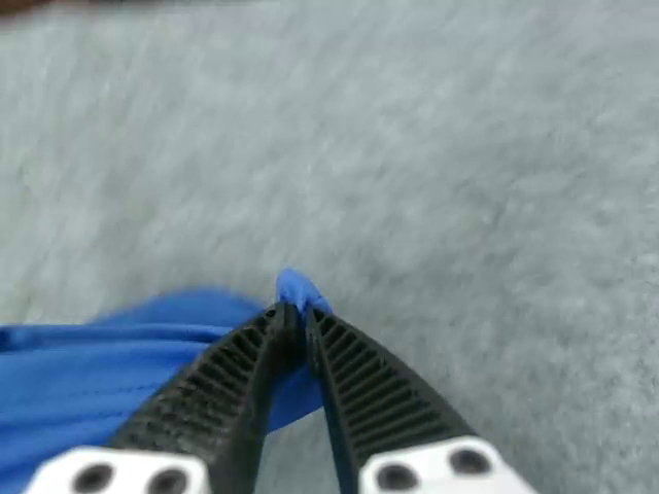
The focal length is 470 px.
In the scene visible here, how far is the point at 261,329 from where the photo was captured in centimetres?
11.9

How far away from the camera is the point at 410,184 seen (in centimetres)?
19.3

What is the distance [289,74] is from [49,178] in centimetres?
11.3

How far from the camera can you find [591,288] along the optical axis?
0.577ft

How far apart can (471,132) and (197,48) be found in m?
0.130

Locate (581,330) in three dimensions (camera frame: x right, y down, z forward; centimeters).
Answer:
(9.4, 3.3, 17.1)

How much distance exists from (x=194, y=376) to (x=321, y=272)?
0.089 m

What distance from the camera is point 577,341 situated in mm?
170

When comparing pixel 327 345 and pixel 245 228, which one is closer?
pixel 327 345

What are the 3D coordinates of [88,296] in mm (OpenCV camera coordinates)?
(-91, 22, 182)

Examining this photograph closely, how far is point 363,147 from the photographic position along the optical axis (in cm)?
19.9

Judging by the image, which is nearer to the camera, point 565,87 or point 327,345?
point 327,345

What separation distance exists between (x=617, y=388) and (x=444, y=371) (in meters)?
0.060

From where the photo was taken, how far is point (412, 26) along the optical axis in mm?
218

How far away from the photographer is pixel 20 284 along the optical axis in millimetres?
183

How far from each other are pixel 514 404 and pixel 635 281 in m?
0.067

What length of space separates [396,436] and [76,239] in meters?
0.159

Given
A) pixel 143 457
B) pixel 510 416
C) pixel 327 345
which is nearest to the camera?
pixel 143 457

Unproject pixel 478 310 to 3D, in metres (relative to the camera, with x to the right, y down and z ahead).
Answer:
(0.058, 0.026, 0.175)

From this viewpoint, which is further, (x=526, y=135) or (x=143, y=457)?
(x=526, y=135)

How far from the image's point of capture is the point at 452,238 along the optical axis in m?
0.184

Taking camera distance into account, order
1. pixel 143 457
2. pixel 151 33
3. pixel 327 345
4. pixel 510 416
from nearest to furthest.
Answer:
pixel 143 457, pixel 327 345, pixel 510 416, pixel 151 33

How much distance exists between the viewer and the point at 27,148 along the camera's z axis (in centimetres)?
20.4
